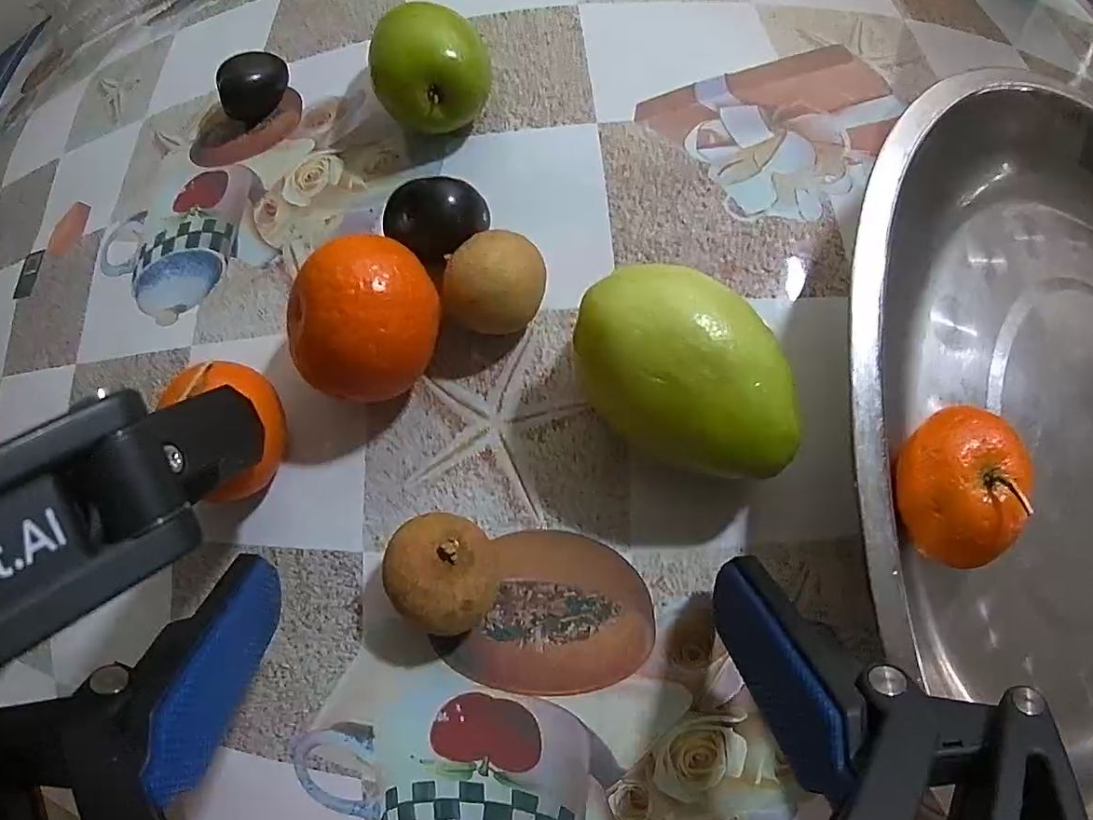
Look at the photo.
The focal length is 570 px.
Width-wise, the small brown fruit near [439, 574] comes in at 2.6 cm.
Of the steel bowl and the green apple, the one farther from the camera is the green apple.
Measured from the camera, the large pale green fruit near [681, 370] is 10.1 cm away.
